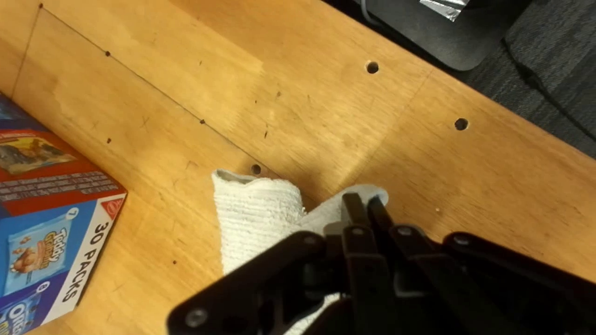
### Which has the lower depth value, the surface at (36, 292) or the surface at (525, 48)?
The surface at (36, 292).

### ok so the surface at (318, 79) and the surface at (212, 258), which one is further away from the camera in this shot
The surface at (212, 258).

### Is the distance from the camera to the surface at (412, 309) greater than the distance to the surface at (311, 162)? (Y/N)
N.

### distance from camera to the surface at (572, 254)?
Approximately 24.8 cm.

